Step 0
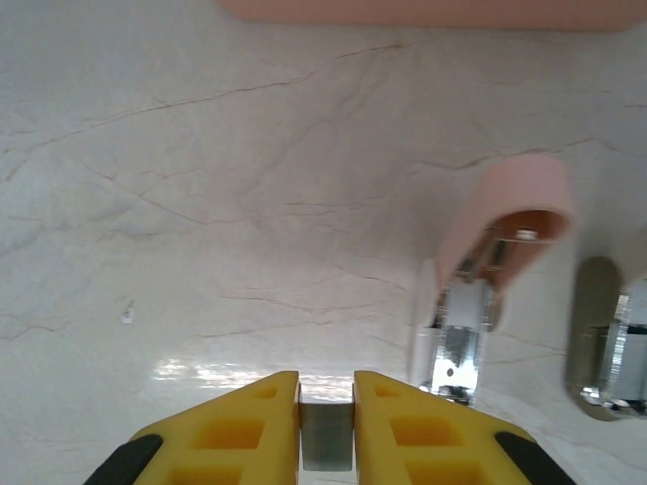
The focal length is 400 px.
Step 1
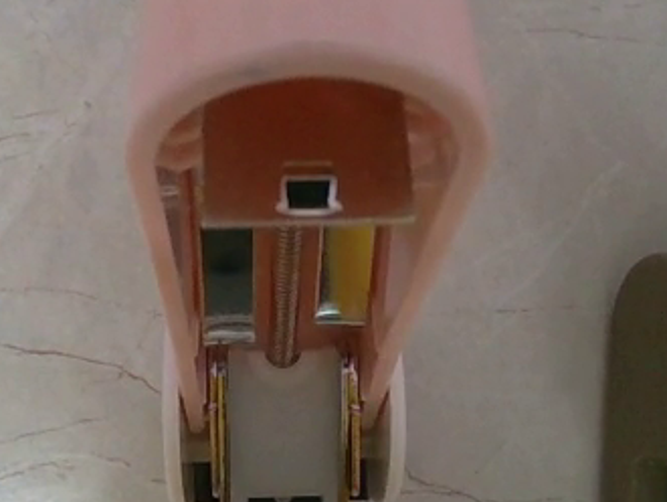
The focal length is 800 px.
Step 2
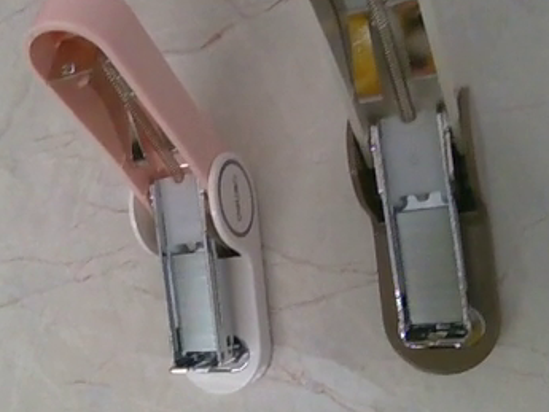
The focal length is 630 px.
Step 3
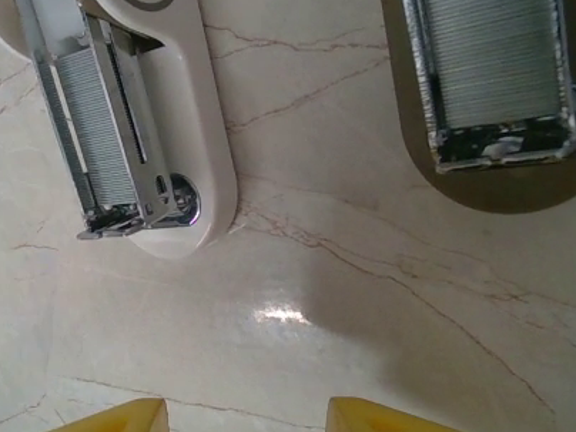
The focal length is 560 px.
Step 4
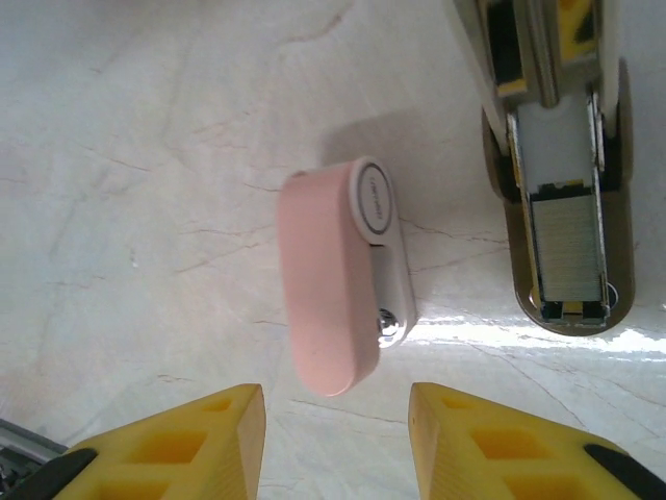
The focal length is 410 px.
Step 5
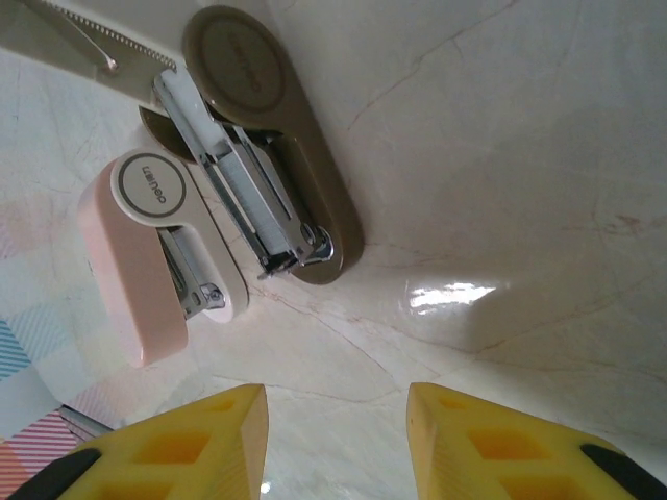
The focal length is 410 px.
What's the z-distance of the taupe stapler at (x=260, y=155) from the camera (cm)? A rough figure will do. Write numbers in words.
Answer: Nine centimetres.
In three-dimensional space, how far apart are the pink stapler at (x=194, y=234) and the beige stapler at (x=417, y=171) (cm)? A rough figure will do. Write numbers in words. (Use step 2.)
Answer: Six centimetres.
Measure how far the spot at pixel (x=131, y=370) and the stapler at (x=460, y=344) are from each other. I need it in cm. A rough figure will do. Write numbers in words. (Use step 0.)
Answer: Fourteen centimetres.
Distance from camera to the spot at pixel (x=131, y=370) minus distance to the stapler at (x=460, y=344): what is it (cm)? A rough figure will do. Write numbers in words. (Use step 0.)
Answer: Three centimetres.
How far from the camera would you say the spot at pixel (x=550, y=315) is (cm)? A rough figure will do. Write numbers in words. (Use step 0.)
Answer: Sixteen centimetres.
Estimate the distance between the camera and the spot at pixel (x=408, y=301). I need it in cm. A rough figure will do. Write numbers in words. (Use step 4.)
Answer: Thirteen centimetres.
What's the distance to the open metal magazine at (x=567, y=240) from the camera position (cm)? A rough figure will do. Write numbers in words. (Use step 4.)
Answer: Nine centimetres.
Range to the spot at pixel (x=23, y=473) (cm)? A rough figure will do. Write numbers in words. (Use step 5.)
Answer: Sixty-six centimetres.
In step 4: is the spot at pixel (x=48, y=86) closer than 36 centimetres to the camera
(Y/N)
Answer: Y.
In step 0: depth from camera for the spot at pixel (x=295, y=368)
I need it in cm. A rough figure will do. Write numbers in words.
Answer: Seventeen centimetres.
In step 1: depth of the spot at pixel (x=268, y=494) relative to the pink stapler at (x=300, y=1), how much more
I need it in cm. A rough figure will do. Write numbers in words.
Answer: Five centimetres.
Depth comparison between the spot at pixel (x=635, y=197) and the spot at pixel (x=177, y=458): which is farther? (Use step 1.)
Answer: The spot at pixel (x=635, y=197).
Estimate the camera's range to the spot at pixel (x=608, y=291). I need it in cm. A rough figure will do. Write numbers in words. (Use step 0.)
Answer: Fourteen centimetres.
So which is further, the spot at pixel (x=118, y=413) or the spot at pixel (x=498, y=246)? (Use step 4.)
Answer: The spot at pixel (x=118, y=413).
